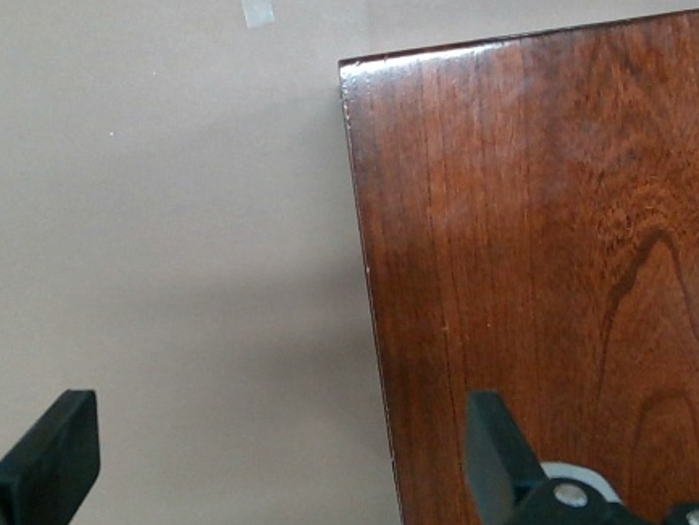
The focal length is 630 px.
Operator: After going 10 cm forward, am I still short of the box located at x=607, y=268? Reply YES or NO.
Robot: YES.
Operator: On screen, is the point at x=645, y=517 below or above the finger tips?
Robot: In the picture, the point at x=645, y=517 is below the finger tips.
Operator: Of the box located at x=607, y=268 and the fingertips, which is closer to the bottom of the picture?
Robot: The fingertips are closer to the bottom edge than the box located at x=607, y=268.
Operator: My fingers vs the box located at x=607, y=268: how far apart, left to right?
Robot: That's 16.5 cm right.
